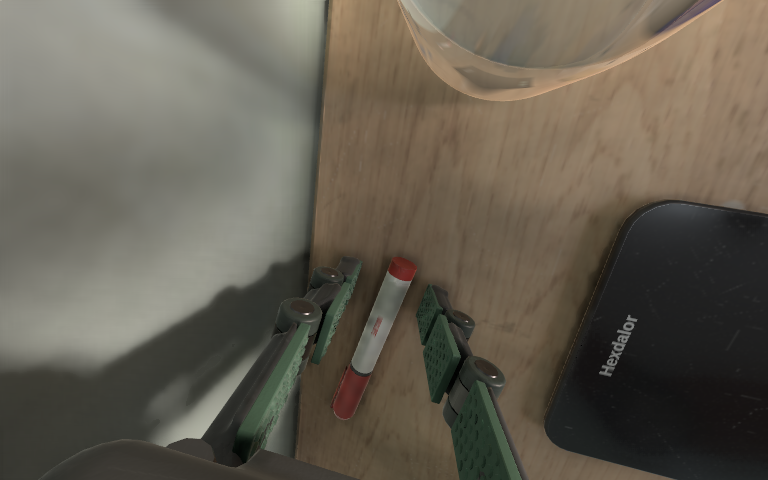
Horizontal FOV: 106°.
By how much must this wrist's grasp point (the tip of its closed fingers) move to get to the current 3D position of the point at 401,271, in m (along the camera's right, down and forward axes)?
(0.008, -0.017, 0.012)

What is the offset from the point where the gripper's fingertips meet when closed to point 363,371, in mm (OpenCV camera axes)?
(-17, 57, 38)

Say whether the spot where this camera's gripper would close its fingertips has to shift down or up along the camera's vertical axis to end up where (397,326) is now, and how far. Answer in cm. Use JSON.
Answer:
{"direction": "down", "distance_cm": 2.6}

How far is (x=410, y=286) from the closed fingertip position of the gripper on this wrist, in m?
0.036

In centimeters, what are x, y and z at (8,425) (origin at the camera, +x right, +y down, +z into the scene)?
(-8.0, 3.9, 6.2)

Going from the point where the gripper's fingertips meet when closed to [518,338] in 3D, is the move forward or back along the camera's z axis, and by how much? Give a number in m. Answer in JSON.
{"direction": "forward", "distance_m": 0.029}

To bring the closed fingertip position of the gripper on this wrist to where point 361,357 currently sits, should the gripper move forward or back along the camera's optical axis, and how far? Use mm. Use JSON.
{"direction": "forward", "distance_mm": 35}

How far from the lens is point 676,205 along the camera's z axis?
143mm

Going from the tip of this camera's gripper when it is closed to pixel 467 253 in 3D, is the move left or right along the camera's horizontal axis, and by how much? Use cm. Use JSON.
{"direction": "right", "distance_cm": 5.1}

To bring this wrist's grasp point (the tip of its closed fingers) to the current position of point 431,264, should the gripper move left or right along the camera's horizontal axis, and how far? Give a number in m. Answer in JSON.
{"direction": "right", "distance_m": 0.029}

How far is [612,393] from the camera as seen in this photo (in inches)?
6.89

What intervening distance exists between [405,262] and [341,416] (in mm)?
130

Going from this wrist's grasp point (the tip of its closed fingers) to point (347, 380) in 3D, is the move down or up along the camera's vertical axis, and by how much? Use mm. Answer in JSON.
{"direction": "down", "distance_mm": 66}

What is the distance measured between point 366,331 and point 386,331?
0.014 meters

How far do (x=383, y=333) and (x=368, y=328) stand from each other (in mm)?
11

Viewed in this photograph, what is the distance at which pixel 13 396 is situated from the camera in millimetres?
61

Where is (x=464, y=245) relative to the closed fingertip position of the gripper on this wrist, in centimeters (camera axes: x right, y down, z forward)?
(4.9, -3.3, 1.8)

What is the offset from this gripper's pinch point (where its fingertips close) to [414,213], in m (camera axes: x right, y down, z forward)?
(0.017, -0.053, 0.018)

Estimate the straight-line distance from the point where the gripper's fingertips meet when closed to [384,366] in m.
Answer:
0.081

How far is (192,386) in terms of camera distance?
0.380 feet
